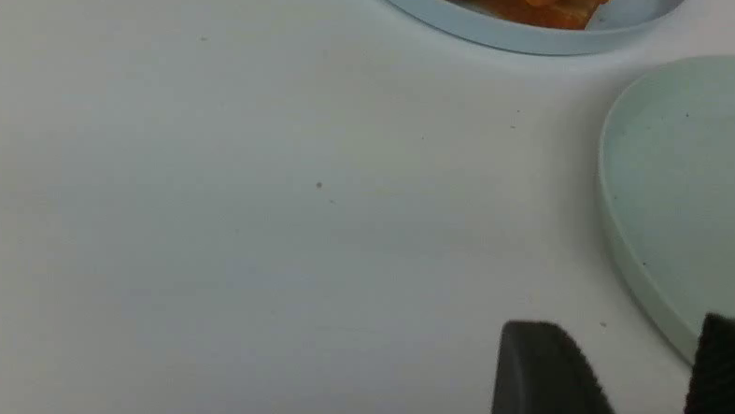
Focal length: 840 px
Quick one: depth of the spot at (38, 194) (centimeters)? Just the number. 26.4
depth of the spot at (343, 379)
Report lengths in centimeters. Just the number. 24.6
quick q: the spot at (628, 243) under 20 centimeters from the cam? nope
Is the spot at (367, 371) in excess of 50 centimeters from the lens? nope
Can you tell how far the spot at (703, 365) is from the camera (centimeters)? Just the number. 11.4
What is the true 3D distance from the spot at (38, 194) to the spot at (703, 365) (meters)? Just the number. 0.212
